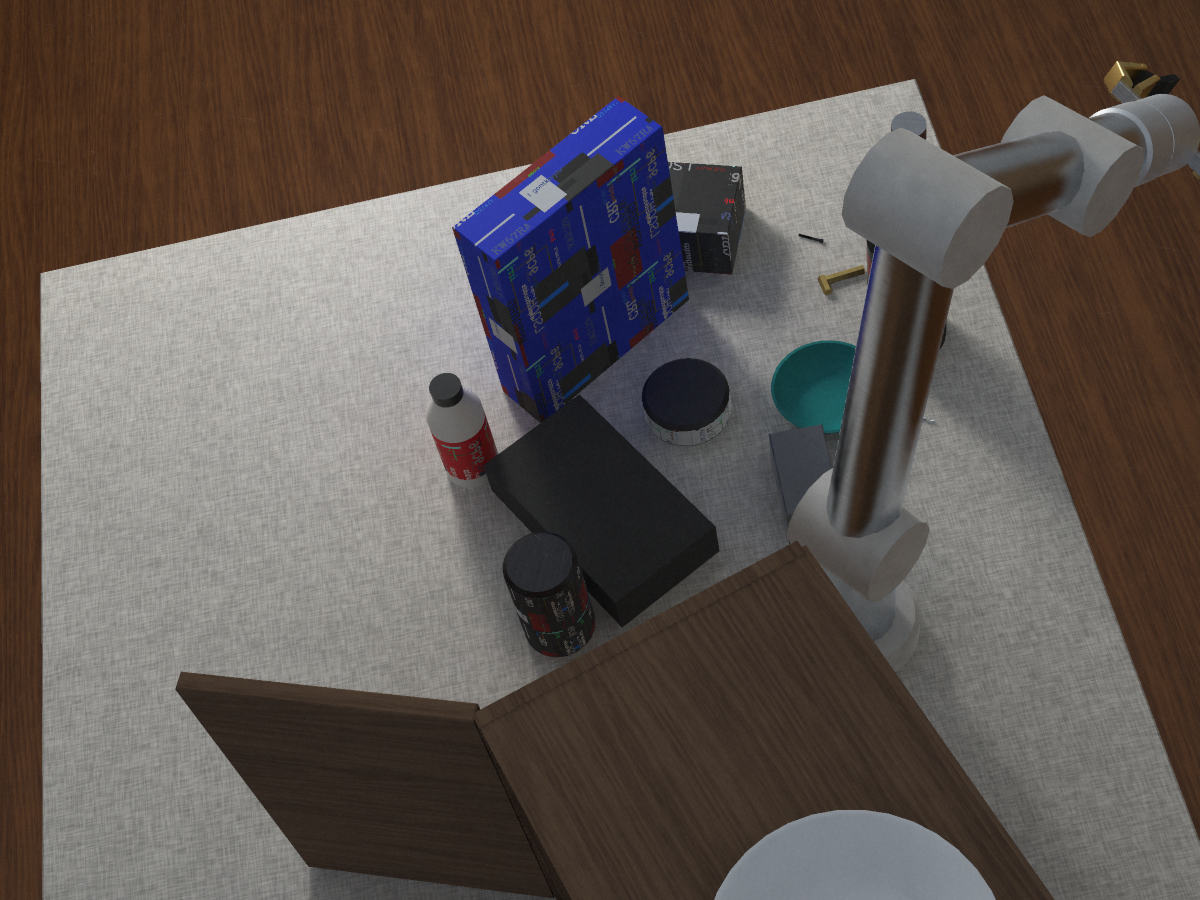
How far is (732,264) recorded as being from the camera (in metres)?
1.899

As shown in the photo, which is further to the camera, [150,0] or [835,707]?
[150,0]

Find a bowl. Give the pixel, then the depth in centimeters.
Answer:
(814, 384), 181.4 centimeters

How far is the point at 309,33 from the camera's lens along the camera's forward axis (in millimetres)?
3457

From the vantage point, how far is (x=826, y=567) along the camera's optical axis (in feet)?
4.977

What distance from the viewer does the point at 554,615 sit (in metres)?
1.624

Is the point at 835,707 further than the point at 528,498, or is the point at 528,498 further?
the point at 528,498

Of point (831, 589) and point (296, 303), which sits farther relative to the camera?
point (296, 303)

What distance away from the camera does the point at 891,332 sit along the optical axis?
51.93 inches

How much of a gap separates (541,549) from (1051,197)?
534 millimetres

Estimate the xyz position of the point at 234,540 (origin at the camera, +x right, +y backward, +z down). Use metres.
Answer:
(-0.356, -1.811, 0.088)

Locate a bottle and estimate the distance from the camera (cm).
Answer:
[460, 431], 172.7 cm

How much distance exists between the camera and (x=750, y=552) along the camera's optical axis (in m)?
1.727

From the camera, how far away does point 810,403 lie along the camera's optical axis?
5.914ft

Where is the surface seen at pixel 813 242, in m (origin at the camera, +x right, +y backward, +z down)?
(0.220, -1.914, -0.214)

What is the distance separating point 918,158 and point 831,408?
0.573 m

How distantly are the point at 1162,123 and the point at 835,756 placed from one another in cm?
60.5

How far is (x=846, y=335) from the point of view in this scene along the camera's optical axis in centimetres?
184.5

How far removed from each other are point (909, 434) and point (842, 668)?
0.226 meters
